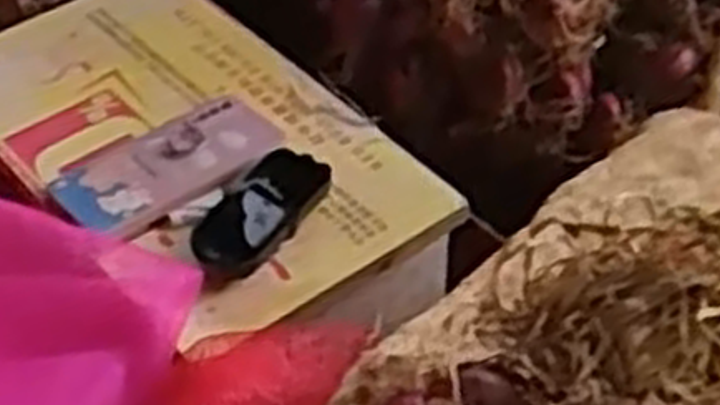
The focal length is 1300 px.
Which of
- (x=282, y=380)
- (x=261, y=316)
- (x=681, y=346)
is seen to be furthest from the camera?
(x=261, y=316)

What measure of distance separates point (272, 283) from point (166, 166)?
12.9 cm

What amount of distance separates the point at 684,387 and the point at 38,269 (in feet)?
1.618

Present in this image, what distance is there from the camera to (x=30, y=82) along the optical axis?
104.5cm

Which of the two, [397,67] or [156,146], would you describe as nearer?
[156,146]

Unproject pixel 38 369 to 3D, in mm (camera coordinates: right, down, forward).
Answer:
(-201, 104, 800)

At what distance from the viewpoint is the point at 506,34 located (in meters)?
1.038

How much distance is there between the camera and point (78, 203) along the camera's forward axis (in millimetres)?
923

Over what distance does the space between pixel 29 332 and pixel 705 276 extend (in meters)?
0.484

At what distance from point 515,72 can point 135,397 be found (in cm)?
44.7

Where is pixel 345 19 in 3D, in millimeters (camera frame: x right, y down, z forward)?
(-13, -160, 1137)

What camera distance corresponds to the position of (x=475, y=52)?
1053mm

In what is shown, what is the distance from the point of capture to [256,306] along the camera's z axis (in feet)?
2.827

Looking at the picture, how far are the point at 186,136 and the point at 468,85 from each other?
9.78 inches

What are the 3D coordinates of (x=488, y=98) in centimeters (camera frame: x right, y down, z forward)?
(10.4, -8.4, 107.0)

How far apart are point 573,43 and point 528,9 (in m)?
0.052

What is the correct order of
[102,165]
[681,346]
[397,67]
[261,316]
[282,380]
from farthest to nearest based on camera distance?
1. [397,67]
2. [102,165]
3. [261,316]
4. [282,380]
5. [681,346]

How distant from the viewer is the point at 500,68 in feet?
3.464

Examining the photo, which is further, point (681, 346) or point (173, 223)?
point (173, 223)

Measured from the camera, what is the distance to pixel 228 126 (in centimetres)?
97.2

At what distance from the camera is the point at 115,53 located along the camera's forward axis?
3.502ft

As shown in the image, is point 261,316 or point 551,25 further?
point 551,25

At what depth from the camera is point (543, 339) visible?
0.511m
